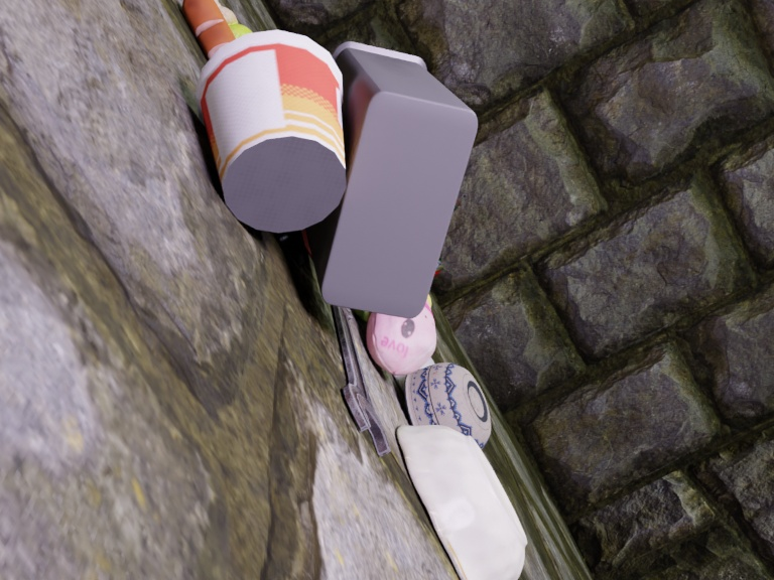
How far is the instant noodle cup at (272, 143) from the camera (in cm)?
73.5
